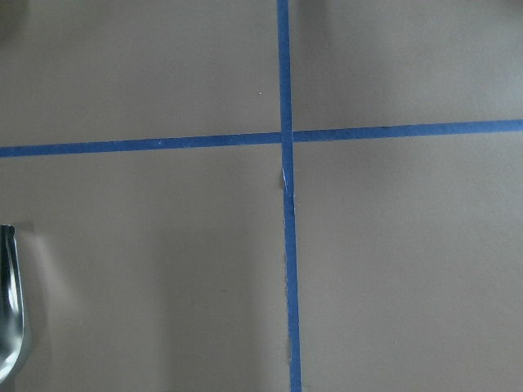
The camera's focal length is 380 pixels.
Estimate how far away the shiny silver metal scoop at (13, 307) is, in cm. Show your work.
Real size ≈ 13.8 cm
Edges: (13, 227), (13, 372)
Size in pixels = 372 - 227 = 145 px
Depth = focal length × real size / size in pixels = 380 × 13.8 / 145 = 36.2 cm
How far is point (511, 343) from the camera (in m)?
0.33
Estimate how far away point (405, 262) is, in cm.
33.3
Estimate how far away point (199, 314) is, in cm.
34.9
